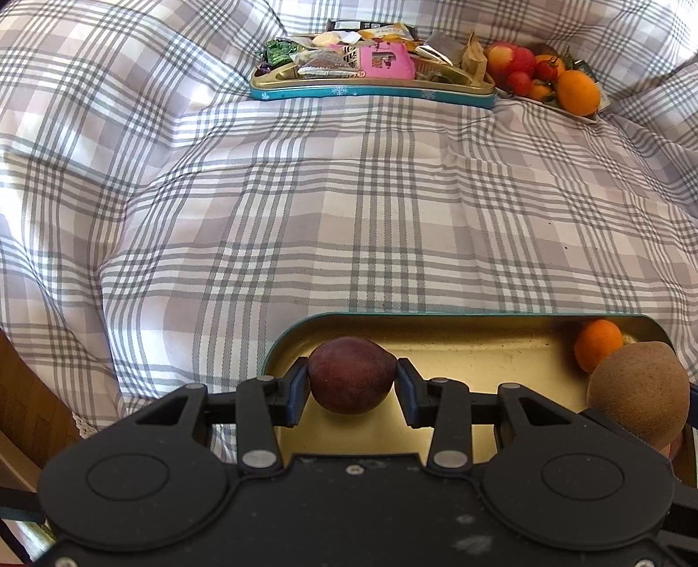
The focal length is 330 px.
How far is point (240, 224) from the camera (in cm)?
23.5
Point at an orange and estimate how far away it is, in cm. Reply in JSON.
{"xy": [537, 91], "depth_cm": 33.5}
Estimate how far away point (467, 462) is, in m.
0.057
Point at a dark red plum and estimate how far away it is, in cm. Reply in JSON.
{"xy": [351, 374], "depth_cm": 12.6}
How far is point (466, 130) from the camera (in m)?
0.302
